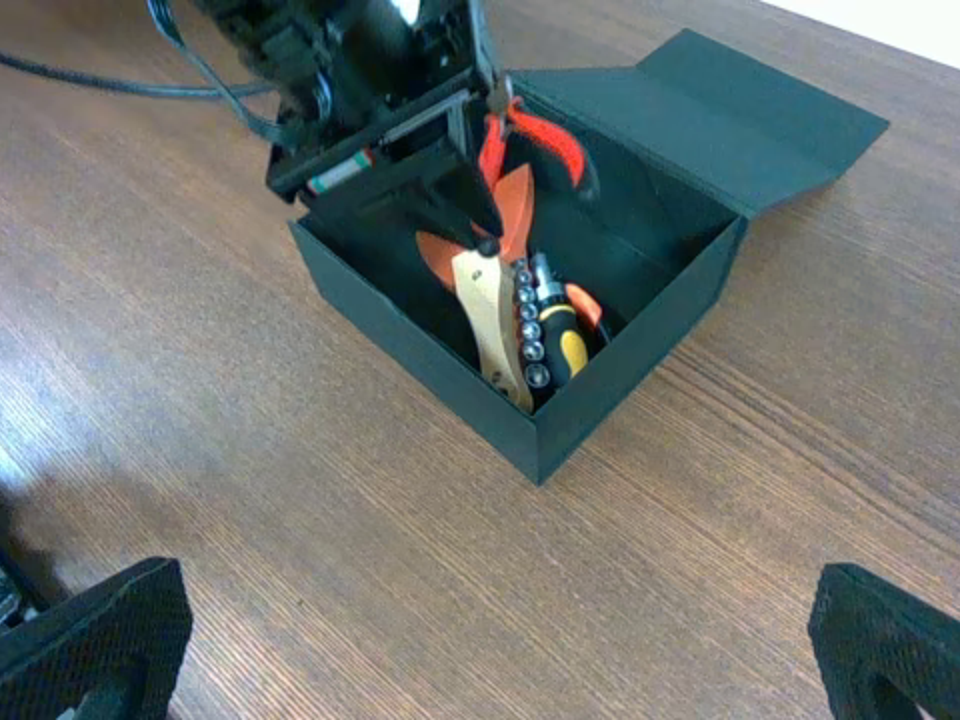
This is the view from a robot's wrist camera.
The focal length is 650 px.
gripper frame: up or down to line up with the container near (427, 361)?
down
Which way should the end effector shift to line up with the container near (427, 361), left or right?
left
